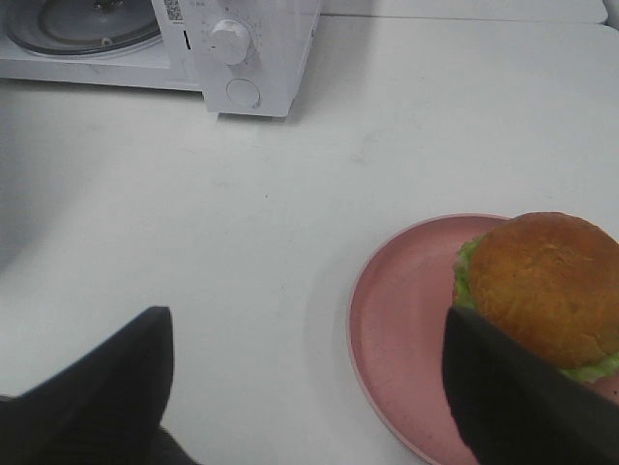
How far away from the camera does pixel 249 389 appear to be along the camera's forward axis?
13.91 inches

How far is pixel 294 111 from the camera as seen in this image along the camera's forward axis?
55.6cm

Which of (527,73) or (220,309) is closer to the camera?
(220,309)

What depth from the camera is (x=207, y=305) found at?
1.311 ft

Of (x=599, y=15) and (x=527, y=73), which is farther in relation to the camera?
(x=599, y=15)

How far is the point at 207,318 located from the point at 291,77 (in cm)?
27.0

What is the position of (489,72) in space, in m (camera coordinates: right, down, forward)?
(0.216, -0.170, 0.585)

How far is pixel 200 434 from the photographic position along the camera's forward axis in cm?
33.6

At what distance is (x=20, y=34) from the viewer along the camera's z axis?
58.5 cm

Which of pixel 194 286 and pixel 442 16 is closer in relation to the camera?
pixel 194 286

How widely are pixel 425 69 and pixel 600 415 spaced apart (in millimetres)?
569

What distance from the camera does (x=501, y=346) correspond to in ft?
0.32

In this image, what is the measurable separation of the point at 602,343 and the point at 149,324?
246mm

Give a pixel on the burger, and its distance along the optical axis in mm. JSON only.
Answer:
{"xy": [545, 287], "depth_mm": 265}

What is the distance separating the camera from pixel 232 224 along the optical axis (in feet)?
1.49

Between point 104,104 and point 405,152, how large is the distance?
0.36m

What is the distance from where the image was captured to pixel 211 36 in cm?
44.3

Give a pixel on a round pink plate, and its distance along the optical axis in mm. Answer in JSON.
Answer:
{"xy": [402, 335], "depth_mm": 366}

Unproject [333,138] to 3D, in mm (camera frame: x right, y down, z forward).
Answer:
(25, -82, 523)
